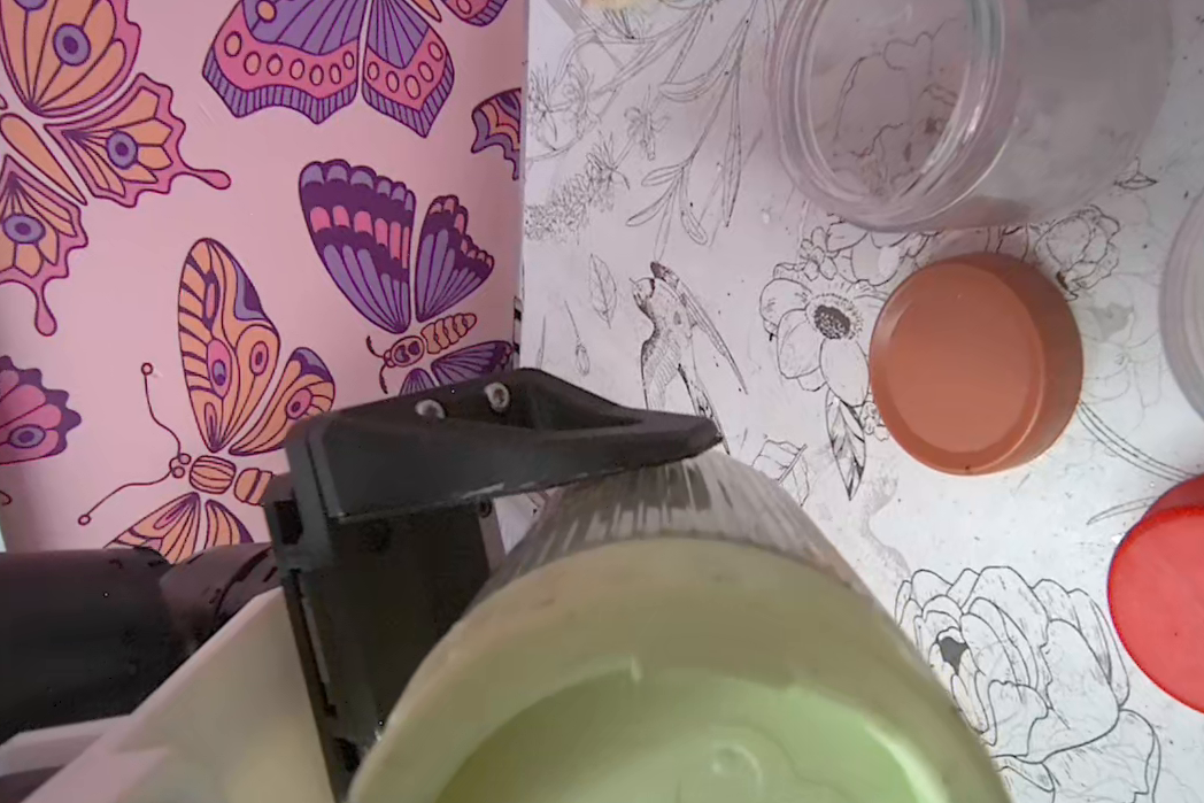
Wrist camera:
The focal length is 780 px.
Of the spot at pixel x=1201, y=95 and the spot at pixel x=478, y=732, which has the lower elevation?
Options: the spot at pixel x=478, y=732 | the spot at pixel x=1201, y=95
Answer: the spot at pixel x=1201, y=95
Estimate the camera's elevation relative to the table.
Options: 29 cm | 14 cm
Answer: 29 cm
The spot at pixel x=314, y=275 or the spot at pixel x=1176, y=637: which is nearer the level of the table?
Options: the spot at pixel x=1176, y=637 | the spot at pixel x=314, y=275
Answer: the spot at pixel x=1176, y=637
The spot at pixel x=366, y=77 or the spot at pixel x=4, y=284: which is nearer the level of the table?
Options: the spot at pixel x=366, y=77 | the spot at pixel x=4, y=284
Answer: the spot at pixel x=366, y=77
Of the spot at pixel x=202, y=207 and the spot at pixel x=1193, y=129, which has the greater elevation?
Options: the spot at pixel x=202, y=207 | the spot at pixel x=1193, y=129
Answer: the spot at pixel x=202, y=207
